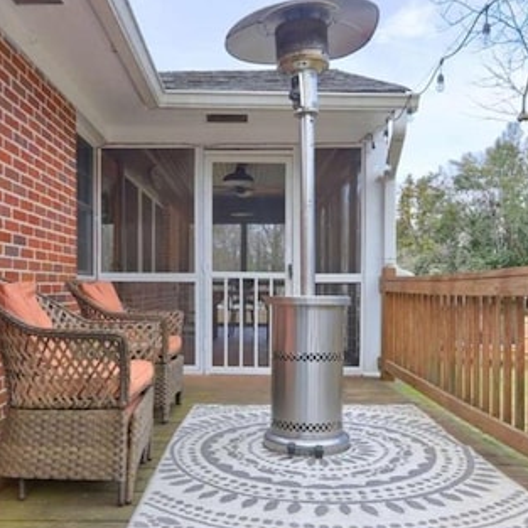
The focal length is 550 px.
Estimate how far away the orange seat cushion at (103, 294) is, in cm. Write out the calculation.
Edge pixels: (87, 281), (122, 312)
Physical size ~ 32.3 cm
Size in pixels = sqrt((122 - 87)**2 + (312 - 281)**2) = 47 px
Distance = focal length * physical size / size in pixels = 550 * 32.3 / 47 = 378.0 cm
